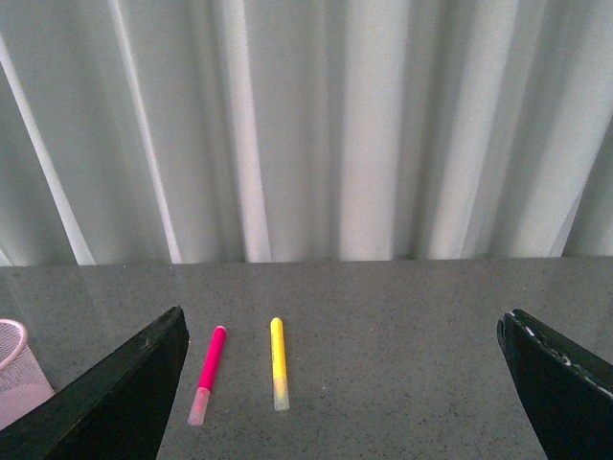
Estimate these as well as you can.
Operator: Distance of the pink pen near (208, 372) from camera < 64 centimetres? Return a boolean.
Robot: true
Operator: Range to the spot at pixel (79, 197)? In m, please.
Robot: 0.591 metres
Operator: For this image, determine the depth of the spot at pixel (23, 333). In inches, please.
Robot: 13.2 inches
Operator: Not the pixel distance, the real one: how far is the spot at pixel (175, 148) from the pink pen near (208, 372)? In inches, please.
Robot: 12.6 inches
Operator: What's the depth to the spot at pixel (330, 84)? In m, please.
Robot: 0.543 metres
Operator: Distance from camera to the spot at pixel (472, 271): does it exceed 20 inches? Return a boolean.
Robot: true
